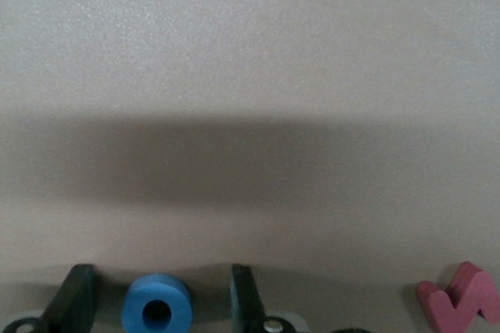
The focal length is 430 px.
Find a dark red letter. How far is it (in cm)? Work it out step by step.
Location: (462, 303)
Edges: (427, 318), (495, 286)
Size in pixels = sqrt((495 - 427)**2 + (318 - 286)**2) = 75 px
Actual size ~ 2.6 cm
Distance = focal length * actual size / size in pixels = 430 * 2.6 / 75 = 14.9 cm
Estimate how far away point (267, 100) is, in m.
0.15
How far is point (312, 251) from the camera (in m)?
0.16
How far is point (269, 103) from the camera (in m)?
0.15
